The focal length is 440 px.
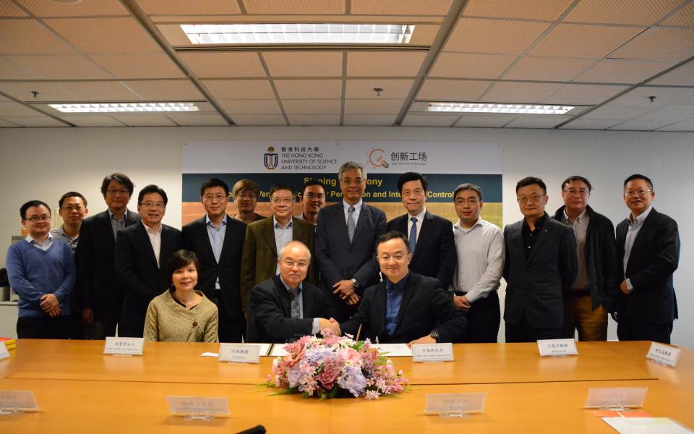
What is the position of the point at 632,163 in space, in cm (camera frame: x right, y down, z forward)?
(401, -74, 610)

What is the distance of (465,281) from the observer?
3414 millimetres

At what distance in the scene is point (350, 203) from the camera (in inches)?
134

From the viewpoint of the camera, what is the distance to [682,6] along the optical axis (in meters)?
2.85

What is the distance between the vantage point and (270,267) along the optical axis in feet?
10.8

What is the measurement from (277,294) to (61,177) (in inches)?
195

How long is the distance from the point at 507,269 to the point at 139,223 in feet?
9.30

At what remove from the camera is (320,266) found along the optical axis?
128 inches

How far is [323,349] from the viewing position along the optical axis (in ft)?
4.98

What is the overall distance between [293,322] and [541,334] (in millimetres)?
1785

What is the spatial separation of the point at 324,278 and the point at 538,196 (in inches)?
65.9

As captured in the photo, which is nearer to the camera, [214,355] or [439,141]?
[214,355]

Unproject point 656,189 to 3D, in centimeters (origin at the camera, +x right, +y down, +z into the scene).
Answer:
(437, -39, 614)

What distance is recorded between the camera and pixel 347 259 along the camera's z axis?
3.26 meters

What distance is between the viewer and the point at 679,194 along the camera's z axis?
6145 mm

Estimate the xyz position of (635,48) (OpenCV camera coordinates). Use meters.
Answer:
(2.31, -1.34, 3.48)

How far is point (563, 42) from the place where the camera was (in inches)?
132

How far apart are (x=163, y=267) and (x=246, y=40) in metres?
1.86

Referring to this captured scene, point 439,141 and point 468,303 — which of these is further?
point 439,141

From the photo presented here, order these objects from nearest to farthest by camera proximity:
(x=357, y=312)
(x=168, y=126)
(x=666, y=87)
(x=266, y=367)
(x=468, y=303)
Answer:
(x=266, y=367), (x=357, y=312), (x=468, y=303), (x=666, y=87), (x=168, y=126)

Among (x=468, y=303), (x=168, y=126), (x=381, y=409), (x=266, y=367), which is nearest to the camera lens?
(x=381, y=409)

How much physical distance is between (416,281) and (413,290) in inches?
2.5

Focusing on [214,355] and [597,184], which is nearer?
[214,355]
